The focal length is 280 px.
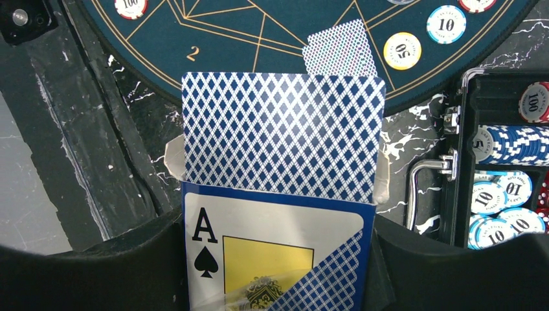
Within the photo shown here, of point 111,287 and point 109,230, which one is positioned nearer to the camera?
point 111,287

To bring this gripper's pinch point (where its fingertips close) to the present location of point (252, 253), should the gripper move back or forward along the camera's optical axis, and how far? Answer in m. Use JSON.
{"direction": "back", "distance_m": 0.058}

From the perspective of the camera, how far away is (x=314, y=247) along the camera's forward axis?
0.09 meters

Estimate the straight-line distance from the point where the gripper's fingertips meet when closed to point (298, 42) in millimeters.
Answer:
227

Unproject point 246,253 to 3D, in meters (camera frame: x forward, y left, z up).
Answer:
(0.092, 0.009, -0.031)

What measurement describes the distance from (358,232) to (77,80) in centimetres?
40.5

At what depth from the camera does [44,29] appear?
35.0cm

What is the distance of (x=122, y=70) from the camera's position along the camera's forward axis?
1.128ft

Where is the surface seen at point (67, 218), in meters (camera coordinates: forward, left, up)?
(0.365, 0.274, -0.079)

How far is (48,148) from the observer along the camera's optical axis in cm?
36.0

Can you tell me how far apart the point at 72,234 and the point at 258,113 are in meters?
0.40

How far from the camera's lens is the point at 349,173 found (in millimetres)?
82

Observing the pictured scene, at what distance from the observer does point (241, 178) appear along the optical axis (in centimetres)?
8.8

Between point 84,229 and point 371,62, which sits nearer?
point 371,62

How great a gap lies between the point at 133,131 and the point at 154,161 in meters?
0.05

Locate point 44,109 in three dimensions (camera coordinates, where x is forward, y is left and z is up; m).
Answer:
(0.357, 0.296, 0.062)

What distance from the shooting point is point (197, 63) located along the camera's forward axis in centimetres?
33.0

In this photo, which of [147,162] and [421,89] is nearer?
[421,89]

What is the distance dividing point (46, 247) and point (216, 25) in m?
0.36

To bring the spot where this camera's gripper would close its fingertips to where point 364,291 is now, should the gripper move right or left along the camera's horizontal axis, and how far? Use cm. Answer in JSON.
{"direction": "right", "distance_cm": 3.1}

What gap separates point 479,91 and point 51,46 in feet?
1.67

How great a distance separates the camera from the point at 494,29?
29.6 cm

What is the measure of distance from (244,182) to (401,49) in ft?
0.96

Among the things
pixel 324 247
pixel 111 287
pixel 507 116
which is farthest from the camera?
pixel 507 116

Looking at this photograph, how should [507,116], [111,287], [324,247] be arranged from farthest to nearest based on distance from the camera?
[507,116], [324,247], [111,287]

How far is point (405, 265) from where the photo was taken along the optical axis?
6.4cm

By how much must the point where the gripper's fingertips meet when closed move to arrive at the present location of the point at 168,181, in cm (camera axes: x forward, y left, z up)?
(20.1, 13.1, -0.9)
